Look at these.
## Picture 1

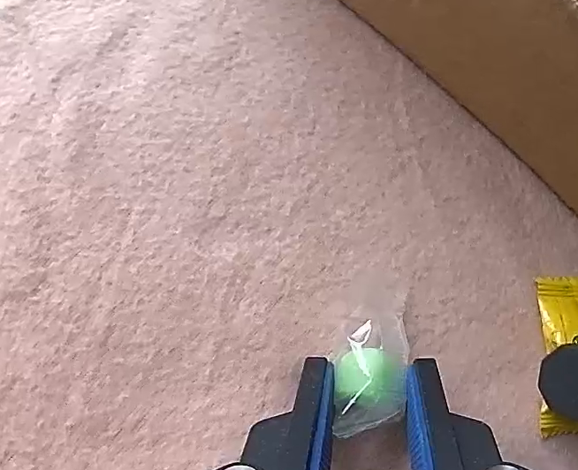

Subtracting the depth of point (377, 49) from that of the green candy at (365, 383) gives -4.2 cm.
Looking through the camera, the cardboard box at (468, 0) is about 12.1 cm away.
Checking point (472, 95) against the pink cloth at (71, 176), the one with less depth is the pink cloth at (71, 176).
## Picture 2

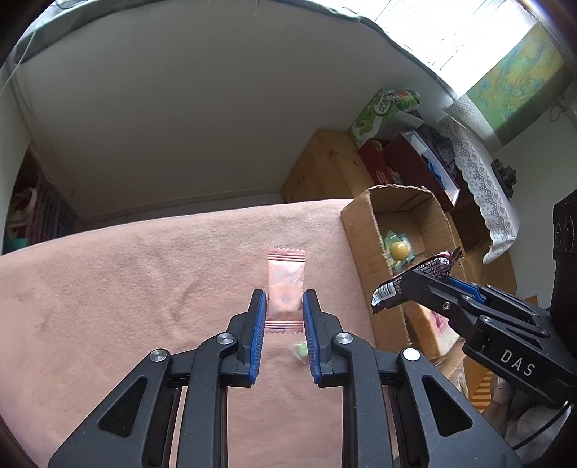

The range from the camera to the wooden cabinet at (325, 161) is 74.9 cm.
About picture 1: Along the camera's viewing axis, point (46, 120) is 13.0 cm out.
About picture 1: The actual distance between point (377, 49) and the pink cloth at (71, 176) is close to 9.8 cm.
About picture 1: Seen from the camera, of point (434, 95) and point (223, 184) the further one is point (434, 95).
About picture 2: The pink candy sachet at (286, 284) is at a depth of 12.3 cm.
